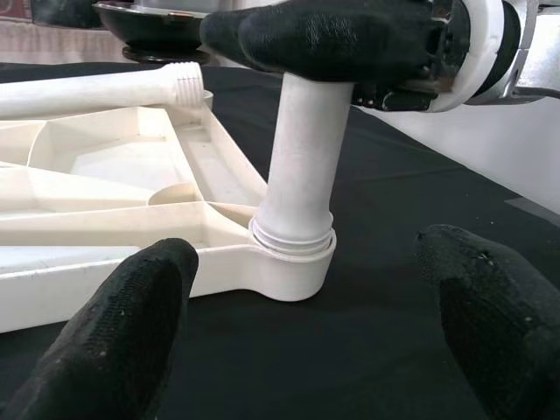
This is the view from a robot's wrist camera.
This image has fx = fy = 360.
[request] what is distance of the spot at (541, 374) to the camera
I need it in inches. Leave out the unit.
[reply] 2
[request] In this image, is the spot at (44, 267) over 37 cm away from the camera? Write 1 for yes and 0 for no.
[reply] 0
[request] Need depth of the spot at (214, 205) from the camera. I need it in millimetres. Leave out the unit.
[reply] 231
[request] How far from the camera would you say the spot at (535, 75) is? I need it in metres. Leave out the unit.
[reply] 0.17
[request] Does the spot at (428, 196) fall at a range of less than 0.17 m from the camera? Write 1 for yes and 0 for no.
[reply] 0
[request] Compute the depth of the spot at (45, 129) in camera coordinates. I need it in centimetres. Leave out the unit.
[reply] 31
